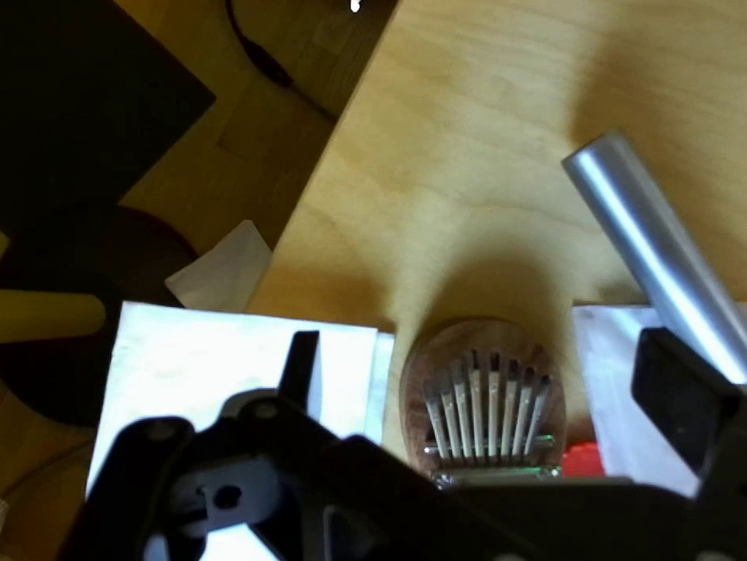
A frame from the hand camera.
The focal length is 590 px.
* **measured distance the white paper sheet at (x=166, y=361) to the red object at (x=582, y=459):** 14.0 centimeters
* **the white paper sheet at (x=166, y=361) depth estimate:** 19.1 centimeters
